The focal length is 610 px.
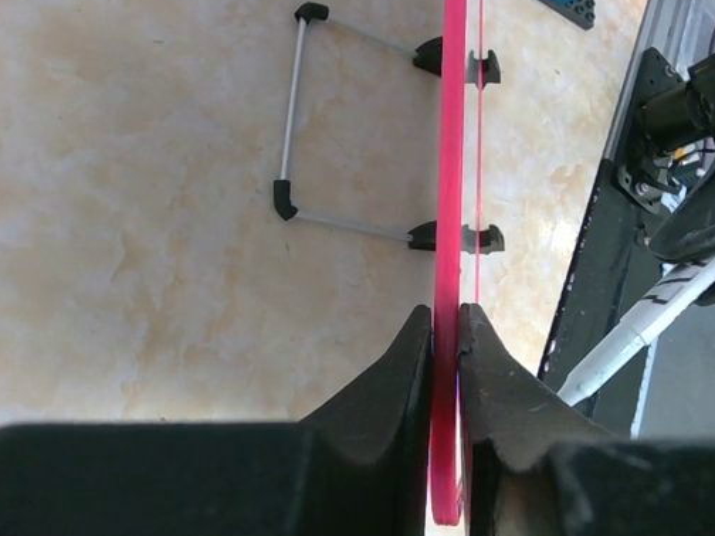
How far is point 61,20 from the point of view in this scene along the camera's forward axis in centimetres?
35.6

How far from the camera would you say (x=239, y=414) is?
1.213 ft

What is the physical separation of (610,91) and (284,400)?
46.1 centimetres

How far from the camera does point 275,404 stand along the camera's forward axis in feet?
1.25

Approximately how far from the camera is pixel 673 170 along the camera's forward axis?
614 mm

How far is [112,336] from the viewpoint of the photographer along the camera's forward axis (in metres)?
0.34

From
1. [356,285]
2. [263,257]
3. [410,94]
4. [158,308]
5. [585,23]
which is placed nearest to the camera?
[158,308]

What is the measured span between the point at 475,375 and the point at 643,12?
72.1 centimetres

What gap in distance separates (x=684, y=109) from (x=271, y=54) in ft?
1.32

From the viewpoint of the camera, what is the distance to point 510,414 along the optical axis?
0.08 m

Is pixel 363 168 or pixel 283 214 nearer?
pixel 283 214

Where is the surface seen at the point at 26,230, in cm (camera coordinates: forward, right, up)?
(33.3, -16.4, 2.0)

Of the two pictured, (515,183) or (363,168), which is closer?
(363,168)

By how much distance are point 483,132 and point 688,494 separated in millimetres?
497

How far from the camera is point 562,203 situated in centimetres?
53.8

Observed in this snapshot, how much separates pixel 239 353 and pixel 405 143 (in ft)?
0.64

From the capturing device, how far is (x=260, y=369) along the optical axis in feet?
1.25

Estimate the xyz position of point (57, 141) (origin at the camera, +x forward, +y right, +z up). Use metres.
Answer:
(0.346, -0.156, 0.068)

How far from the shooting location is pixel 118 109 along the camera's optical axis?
0.36 meters

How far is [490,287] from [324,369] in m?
0.16

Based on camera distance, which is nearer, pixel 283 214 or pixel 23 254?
pixel 23 254

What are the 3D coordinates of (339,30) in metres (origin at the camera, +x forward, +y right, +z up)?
(0.446, -0.012, 0.174)

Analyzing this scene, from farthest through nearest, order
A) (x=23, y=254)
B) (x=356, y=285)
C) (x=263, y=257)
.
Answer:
(x=356, y=285) → (x=263, y=257) → (x=23, y=254)
